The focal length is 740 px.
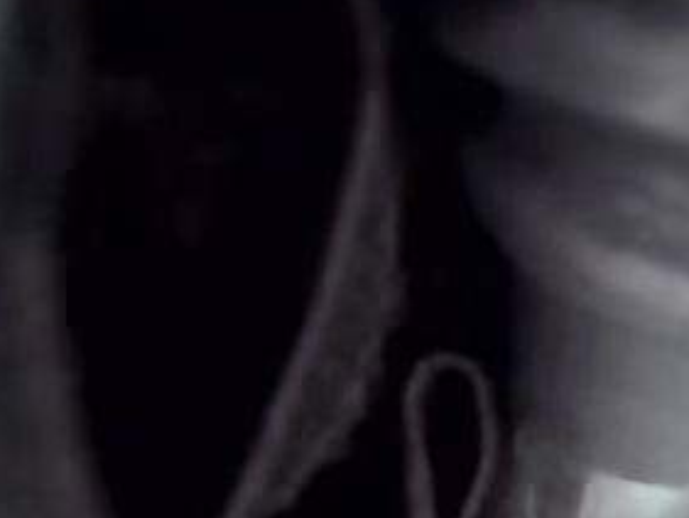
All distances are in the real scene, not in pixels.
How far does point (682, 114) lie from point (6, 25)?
0.04m

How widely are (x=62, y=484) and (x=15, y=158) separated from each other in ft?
0.07

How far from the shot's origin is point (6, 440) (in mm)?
46

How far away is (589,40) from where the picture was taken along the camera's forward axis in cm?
5.0

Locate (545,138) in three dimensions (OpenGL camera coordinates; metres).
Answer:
(0.015, 0.009, -0.054)

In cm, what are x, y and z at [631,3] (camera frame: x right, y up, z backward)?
(1.9, 1.7, -4.8)

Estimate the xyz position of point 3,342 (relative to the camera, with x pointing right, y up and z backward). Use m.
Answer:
(-0.021, -0.005, -0.047)

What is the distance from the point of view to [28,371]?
0.153 feet

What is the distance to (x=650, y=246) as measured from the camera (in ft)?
0.17

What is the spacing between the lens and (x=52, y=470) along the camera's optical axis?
4.6 cm

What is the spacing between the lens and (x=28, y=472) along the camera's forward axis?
0.05 meters

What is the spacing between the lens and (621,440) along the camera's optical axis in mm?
61

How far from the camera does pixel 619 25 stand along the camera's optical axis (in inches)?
1.92

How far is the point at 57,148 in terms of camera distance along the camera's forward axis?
1.97 inches
